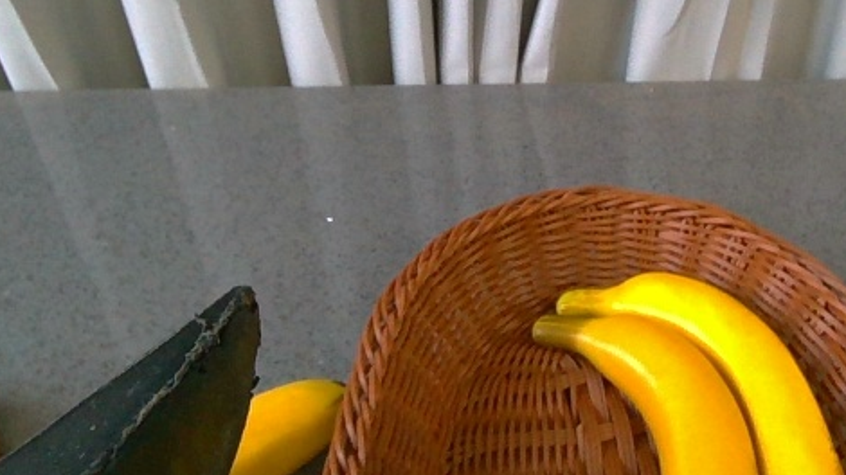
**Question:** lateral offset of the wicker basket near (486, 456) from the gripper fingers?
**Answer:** left by 1.3cm

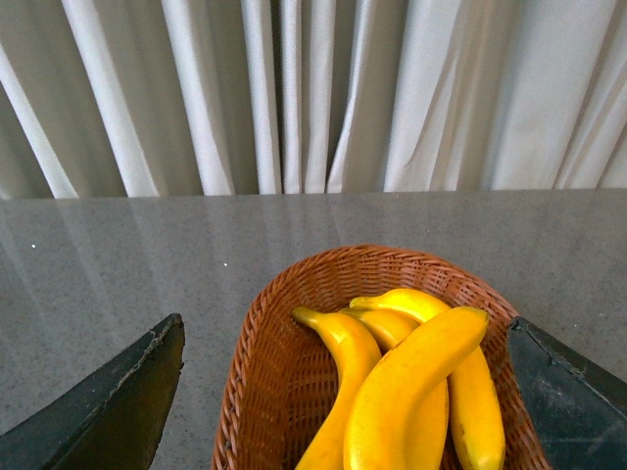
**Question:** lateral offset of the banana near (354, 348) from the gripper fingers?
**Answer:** right by 2.6cm

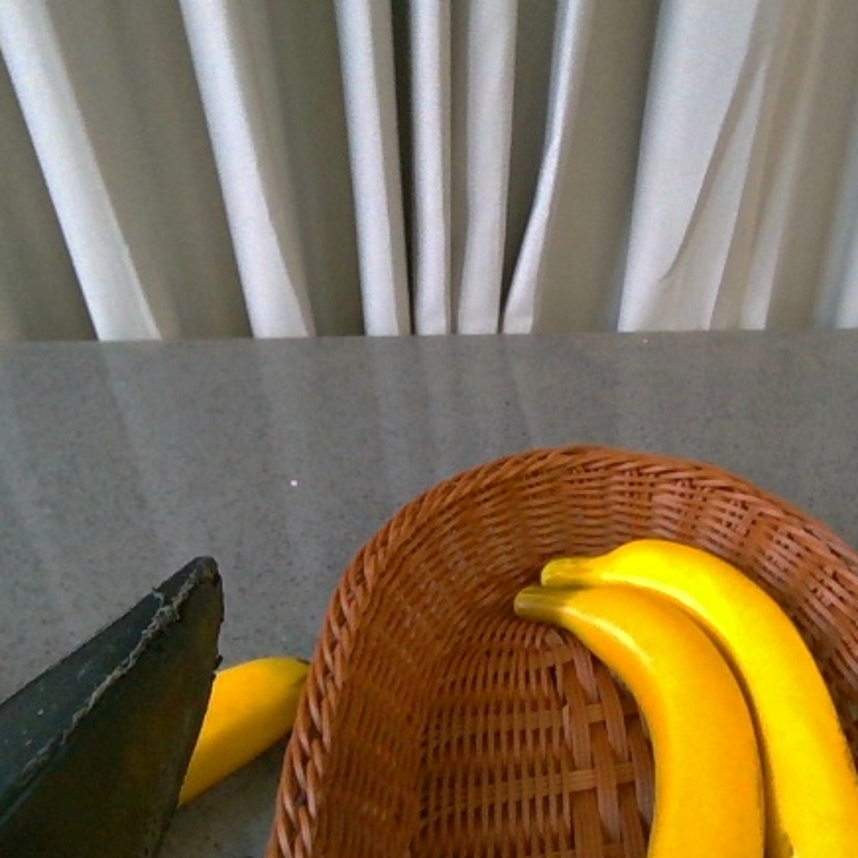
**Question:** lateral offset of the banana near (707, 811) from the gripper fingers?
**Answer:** right by 6.7cm

